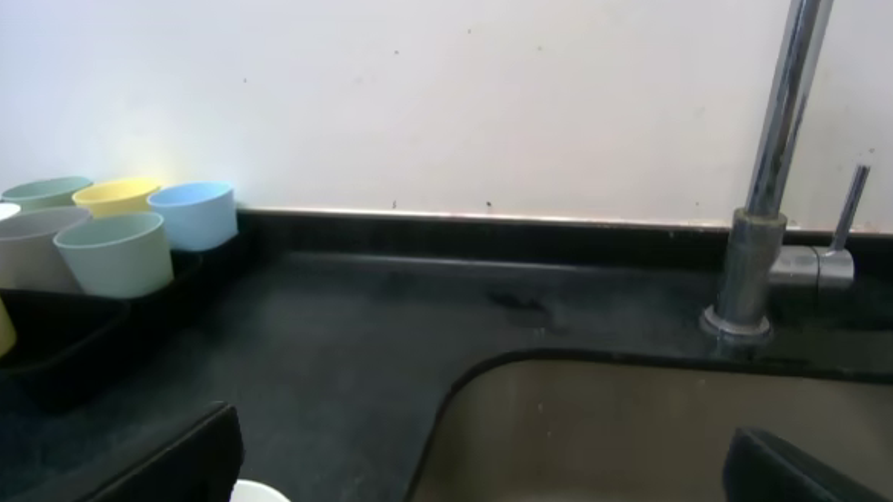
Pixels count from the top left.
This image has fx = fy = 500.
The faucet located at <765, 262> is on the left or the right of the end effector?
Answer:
right
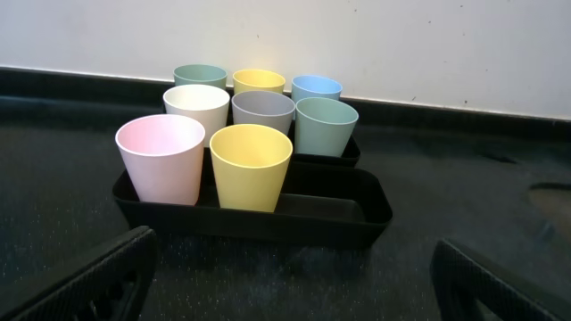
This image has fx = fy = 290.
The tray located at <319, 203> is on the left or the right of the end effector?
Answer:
right
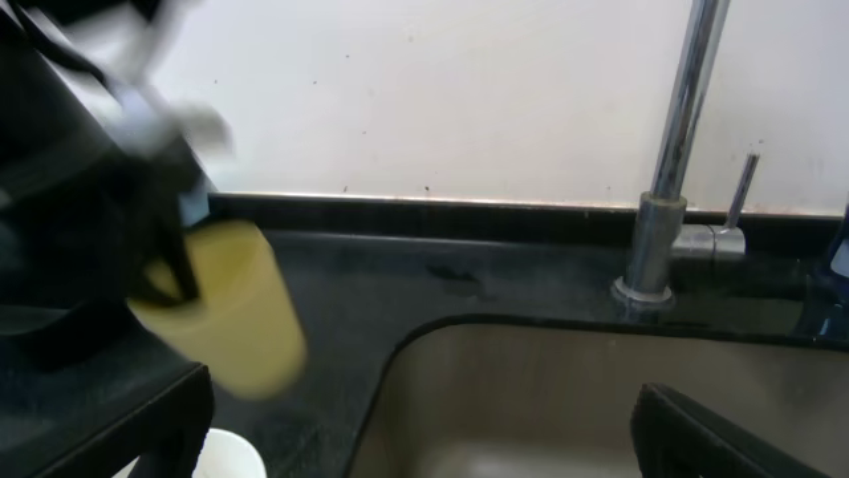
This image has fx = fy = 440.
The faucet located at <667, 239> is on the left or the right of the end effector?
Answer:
right
